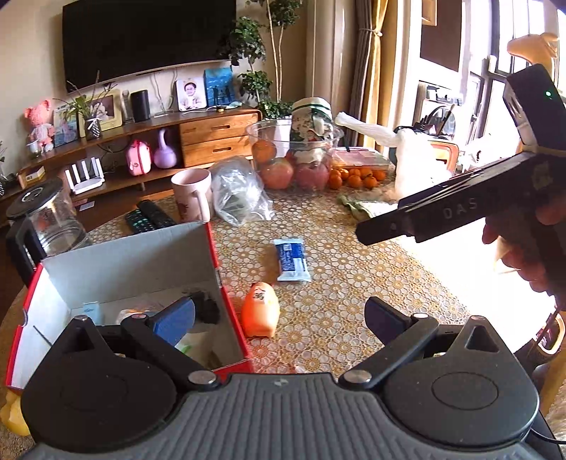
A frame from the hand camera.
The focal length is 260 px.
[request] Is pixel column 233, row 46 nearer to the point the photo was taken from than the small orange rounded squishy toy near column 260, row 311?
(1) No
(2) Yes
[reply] 1
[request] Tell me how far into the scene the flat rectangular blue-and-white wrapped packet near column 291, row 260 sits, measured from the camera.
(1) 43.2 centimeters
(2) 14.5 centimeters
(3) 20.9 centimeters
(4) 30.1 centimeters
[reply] 1
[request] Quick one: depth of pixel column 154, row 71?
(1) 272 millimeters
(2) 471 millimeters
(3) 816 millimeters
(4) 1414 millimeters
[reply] 4
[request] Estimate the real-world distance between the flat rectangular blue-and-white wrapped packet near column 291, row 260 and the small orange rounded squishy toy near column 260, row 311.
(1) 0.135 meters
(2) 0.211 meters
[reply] 1
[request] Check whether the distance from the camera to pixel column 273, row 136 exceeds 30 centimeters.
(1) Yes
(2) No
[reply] 1
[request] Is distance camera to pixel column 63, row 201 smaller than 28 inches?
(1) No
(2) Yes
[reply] 2
